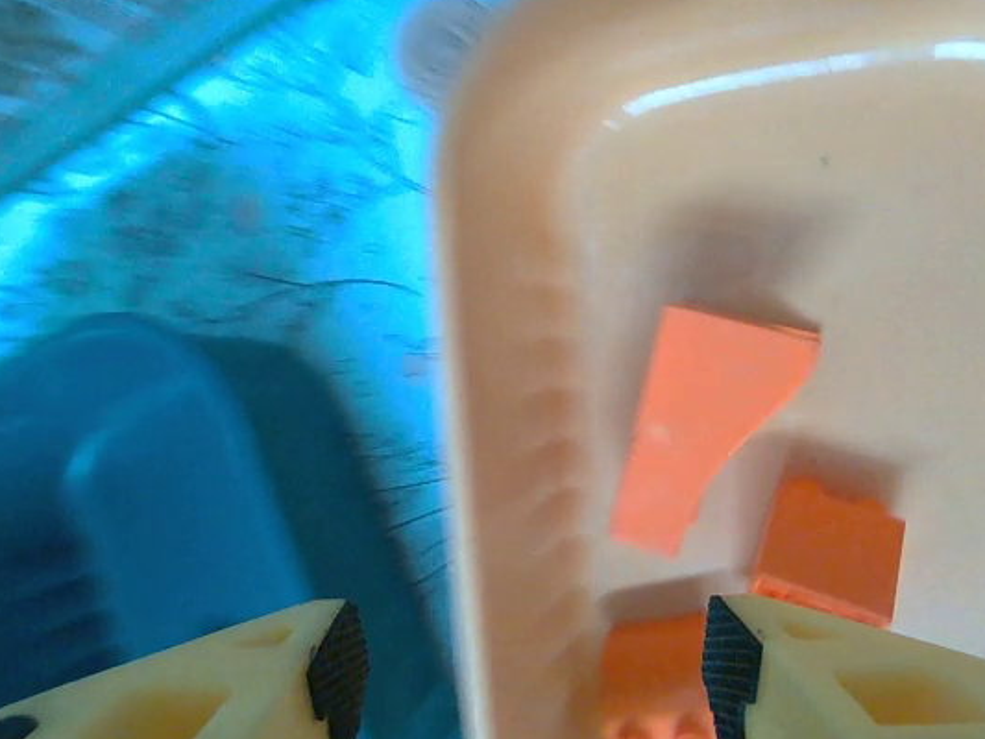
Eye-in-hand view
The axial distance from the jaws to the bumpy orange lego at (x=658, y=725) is 63 mm.
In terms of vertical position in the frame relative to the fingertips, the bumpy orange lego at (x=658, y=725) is further down.
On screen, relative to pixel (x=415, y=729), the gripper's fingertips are higher.
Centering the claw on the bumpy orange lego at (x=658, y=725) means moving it 35 mm right and 100 mm down.
